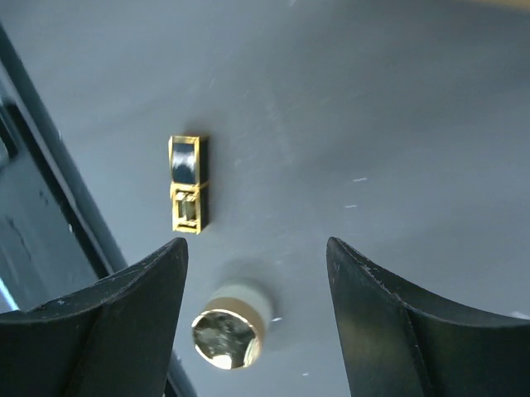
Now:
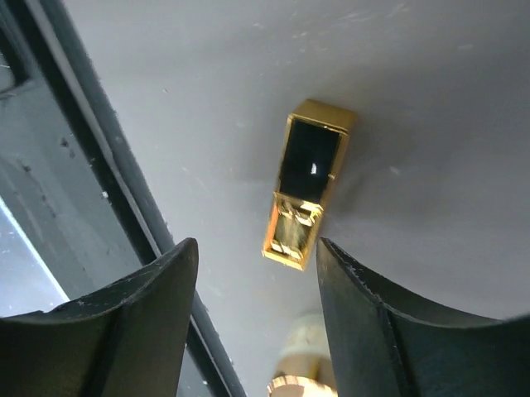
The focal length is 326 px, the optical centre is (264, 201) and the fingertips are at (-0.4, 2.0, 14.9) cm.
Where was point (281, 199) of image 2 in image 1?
[176, 190]
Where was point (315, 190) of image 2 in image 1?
[190, 178]
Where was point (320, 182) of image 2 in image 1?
[192, 172]
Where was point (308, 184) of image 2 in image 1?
[186, 176]
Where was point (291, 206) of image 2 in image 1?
[181, 192]
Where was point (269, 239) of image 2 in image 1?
[177, 218]
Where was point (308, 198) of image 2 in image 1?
[188, 184]
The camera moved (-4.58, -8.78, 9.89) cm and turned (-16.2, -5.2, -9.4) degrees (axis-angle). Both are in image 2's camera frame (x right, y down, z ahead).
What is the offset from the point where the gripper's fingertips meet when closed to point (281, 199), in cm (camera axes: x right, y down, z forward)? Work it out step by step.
Match in image 1: (176, 190)
Lens distortion: small
With the camera's turn undone = (176, 190) rotated by (16.2, 5.2, 9.4) degrees = (214, 83)
Shift in y = 83 - 199 = -116 px
Pixels from centre = 83 - 201 = -118 px
Depth = (focal length × move down - pixels from centre × move ahead) / shift = (326 × (-8.78) - (-118) × 9.89) / (-116) = (-2862.28 - (-1167.02)) / (-116) = -1695.26 / (-116) = 14.6 cm
Right of the camera = (x - centre x) × depth / focal length = (281 - 264) × 14.6 / 326 = 0.8 cm
Down from the camera = (y - centre y) × depth / focal length = (199 - 201) × 14.6 / 326 = -0.1 cm
From the fingertips = (right, down, depth) - fingertips = (0.8, -0.1, 14.6) - (-0.4, 2.0, 14.9) = (1.2, -2.1, -0.3) cm
Between the fingers? maybe
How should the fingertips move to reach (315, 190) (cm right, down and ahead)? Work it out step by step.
Match in image 1: (190, 178)
Lens distortion: small
With the camera's turn undone = (190, 178) rotated by (16.2, 5.2, 9.4) degrees = (230, 72)
Shift in y = 72 - 190 = -118 px
Pixels from centre = 72 - 201 = -129 px
Depth = (focal length × move down - pixels from centre × move ahead) / shift = (326 × (-8.78) - (-129) × 9.89) / (-118) = (-2862.28 - (-1275.81)) / (-118) = -1586.47 / (-118) = 13.4 cm
Right of the camera = (x - centre x) × depth / focal length = (315 - 264) × 13.4 / 326 = 2.1 cm
Down from the camera = (y - centre y) × depth / focal length = (190 - 201) × 13.4 / 326 = -0.5 cm
From the fingertips = (right, down, depth) - fingertips = (2.1, -0.5, 13.4) - (-0.4, 2.0, 14.9) = (2.5, -2.5, -1.5) cm
Between the fingers? no
